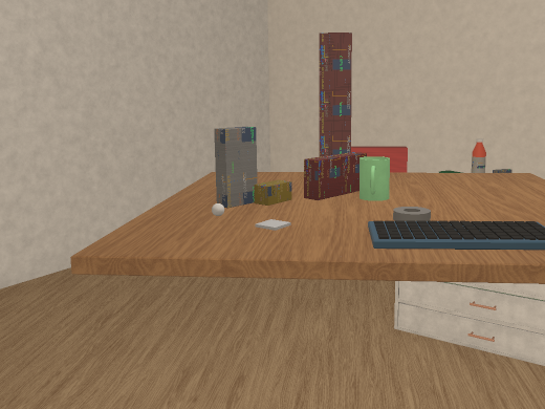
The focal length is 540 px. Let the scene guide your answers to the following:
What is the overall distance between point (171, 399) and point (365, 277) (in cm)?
147.5

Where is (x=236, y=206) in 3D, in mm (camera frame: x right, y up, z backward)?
(-78, -3, -1187)

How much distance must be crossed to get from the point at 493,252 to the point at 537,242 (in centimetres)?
7.2

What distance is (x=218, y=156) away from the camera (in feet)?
3.827

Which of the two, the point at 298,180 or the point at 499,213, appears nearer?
the point at 499,213

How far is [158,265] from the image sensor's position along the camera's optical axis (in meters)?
0.838

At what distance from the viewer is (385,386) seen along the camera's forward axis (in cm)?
207.2

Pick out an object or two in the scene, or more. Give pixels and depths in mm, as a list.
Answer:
- mug (374, 178): 1174 mm
- box (273, 192): 1193 mm

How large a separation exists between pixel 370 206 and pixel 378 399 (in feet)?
3.612

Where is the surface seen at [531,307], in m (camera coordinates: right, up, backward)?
(1.046, -0.417, -2.153)

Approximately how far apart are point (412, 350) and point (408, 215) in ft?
4.973

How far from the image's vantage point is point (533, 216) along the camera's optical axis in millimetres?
1040

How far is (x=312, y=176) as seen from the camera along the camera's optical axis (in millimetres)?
1231

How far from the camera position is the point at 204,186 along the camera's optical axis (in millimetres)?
1447

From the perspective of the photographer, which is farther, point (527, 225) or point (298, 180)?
point (298, 180)

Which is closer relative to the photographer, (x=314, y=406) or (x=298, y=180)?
(x=298, y=180)

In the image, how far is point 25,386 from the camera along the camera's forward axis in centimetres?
217.0

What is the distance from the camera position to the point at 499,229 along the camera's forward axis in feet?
2.918
